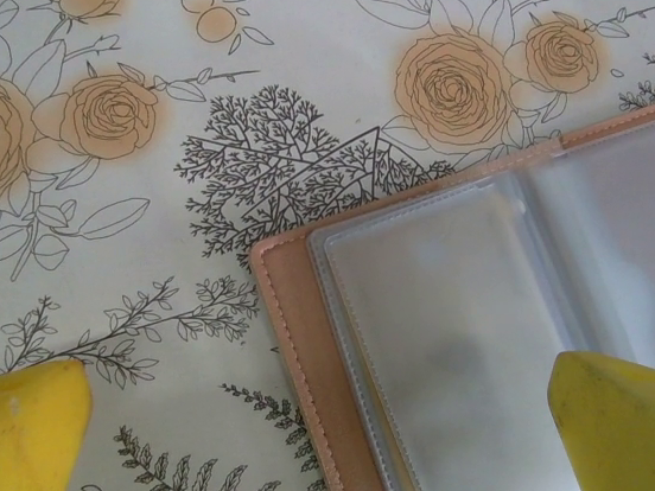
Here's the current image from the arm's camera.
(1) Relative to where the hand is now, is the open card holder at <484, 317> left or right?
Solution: Right
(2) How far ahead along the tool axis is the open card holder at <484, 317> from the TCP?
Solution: 39 mm
